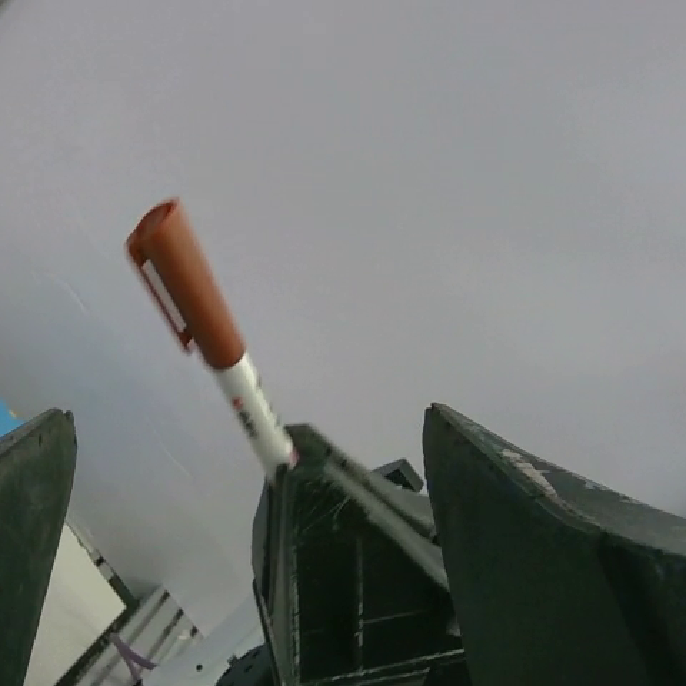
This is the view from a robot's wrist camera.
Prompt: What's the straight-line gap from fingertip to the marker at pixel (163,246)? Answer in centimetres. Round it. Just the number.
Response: 5

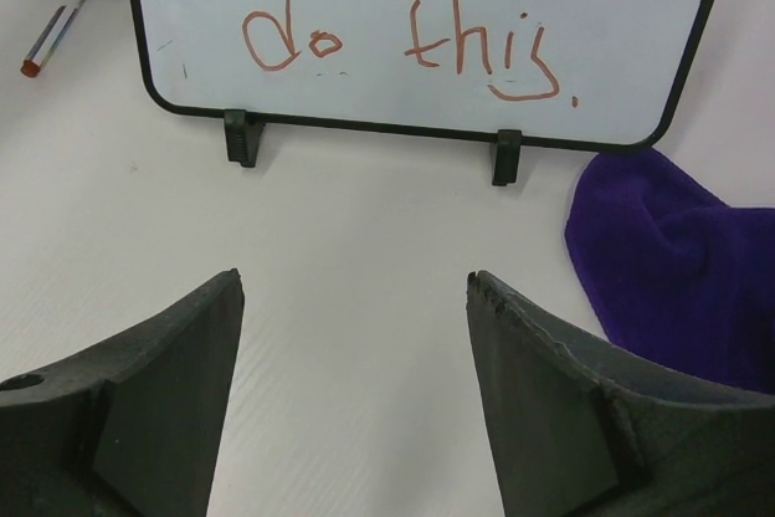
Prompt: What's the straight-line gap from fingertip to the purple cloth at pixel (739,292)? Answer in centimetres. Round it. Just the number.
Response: 23

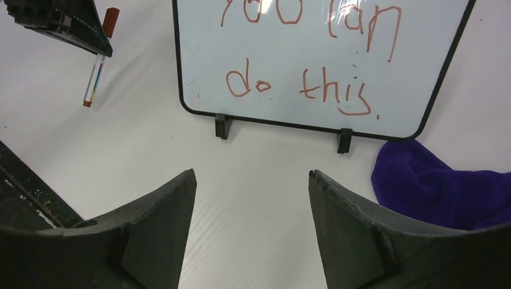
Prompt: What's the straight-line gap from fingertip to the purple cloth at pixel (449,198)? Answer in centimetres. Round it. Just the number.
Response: 25

